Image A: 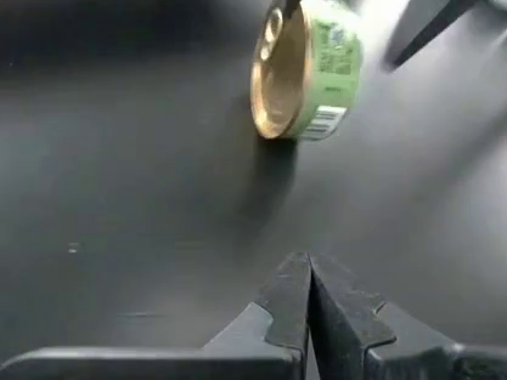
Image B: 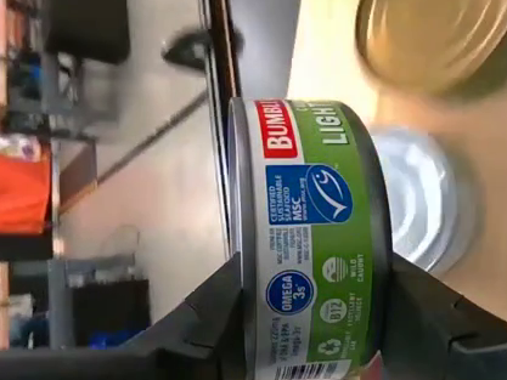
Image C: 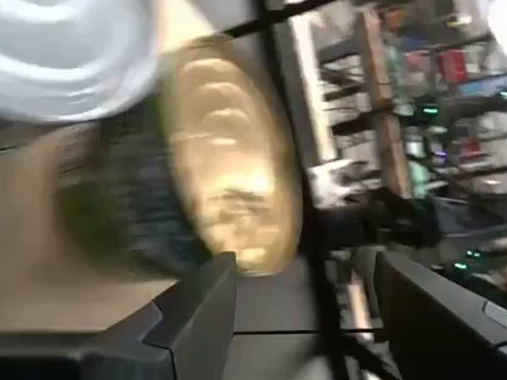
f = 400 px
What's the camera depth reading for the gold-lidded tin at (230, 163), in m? 0.129
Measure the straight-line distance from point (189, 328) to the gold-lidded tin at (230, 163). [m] 0.072
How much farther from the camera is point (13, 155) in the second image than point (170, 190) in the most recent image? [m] 4.161
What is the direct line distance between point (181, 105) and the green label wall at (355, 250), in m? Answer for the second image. 2.537
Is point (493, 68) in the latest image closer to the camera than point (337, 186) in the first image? Nope
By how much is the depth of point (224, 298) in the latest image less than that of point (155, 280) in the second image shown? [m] 2.648
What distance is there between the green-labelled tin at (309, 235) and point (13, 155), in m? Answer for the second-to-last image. 4.905
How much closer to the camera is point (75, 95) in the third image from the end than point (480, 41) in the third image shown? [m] 2.421
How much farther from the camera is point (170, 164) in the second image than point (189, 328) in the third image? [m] 2.541
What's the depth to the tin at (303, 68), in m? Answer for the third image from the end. 0.208
